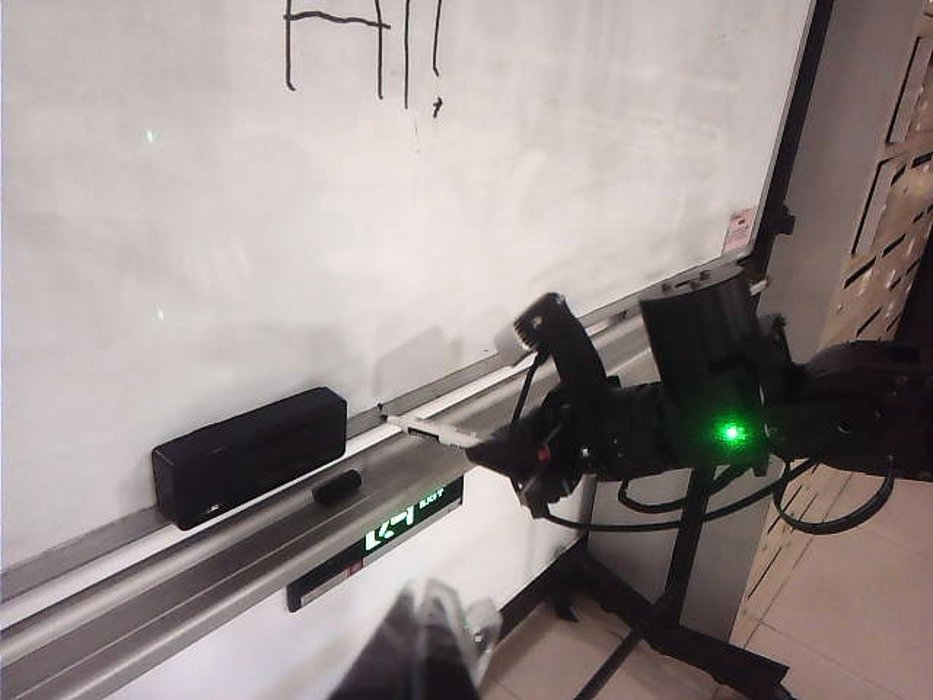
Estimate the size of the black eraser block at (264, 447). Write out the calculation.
True span: about 12.9 cm
Edges: (156, 494), (346, 413)
Apparent span = sqrt((346 - 156)^2 + (494 - 413)^2) = 207 px
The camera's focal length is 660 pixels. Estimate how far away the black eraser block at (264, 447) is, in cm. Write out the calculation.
Distance = focal length * true span / apparent span = 660 * 12.9 / 207 = 41.1 cm
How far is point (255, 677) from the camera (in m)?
0.980
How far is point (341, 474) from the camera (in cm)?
49.3
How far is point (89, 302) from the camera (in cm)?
33.4
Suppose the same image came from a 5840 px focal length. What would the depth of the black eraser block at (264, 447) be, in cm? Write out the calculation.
Distance = focal length * true span / apparent span = 5840 * 12.9 / 207 = 363.9 cm
